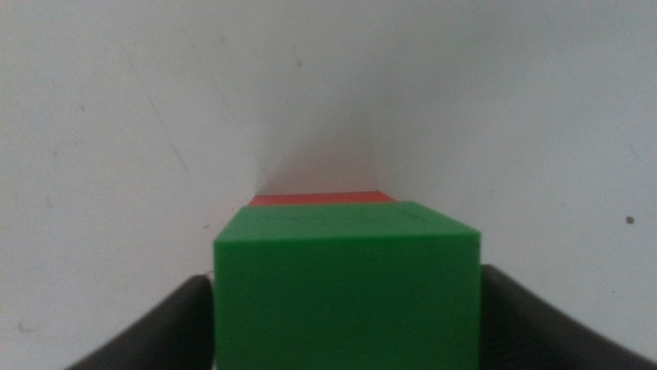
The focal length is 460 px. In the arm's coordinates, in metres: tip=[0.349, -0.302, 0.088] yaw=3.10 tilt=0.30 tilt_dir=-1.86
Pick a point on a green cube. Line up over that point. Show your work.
Green cube: pixel (348, 283)
Going straight down, the gripper lands at: (348, 299)
Error right in the picture: about -0.004 m
Error up in the picture: about 0.014 m
Picture right, in the arm's axes = (cos(yaw), sin(yaw)) = (cos(3.10), sin(3.10)) = (-0.999, 0.042)
Picture up, in the arm's axes = (-sin(yaw), cos(yaw)) = (-0.042, -0.999)
Move = error right * picture right + error up * picture up = -0.004 * (-0.999, 0.042) + 0.014 * (-0.042, -0.999) = (0.003, -0.014) m
Goal = tip + move = (0.349, -0.302) + (0.003, -0.014) = (0.352, -0.316) m
Length of the move = sqrt(0.003^2 + (-0.014)^2) = 0.014 m
Lined up before the move (within 0.02 m)? 0.014 < 0.02, so yes
